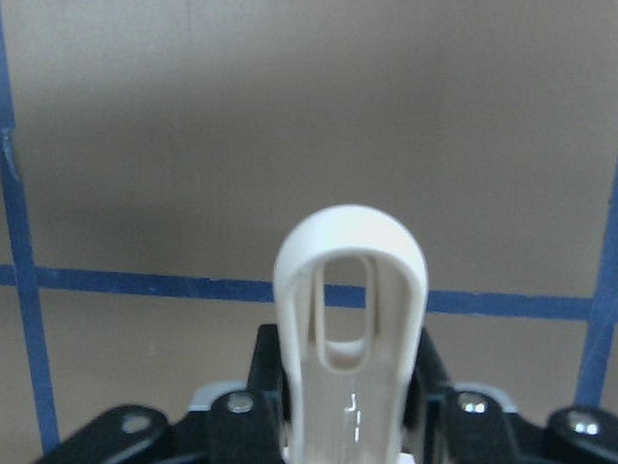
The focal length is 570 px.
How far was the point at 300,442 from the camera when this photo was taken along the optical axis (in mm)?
141

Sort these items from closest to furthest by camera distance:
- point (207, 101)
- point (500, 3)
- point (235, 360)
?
point (500, 3), point (207, 101), point (235, 360)

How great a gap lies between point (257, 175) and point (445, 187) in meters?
0.073

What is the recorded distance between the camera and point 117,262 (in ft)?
0.794

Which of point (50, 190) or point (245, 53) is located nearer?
point (245, 53)

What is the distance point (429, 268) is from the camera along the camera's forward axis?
0.740 ft

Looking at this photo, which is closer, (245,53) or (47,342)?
(245,53)

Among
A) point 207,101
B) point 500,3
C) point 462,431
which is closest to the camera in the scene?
point 462,431

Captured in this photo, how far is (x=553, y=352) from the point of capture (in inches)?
8.98

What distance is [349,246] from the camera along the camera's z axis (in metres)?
0.117

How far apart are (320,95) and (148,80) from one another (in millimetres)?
68

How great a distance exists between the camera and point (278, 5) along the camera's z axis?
0.683 feet

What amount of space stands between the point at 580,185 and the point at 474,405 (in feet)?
0.447

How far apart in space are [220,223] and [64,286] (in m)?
0.078

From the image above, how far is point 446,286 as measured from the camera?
22.6cm

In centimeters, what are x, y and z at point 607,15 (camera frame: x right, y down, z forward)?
(10.3, -7.5, 19.6)

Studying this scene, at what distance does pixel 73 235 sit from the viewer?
9.48 inches

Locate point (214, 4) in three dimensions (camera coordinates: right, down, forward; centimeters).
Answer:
(-3.5, -8.5, 21.1)

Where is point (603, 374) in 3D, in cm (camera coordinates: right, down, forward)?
(11.7, 5.7, 22.8)

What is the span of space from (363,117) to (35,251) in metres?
0.152

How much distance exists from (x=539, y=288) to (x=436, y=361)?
10.8 cm

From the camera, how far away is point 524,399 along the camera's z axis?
0.234m

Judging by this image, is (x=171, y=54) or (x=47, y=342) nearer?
(x=171, y=54)
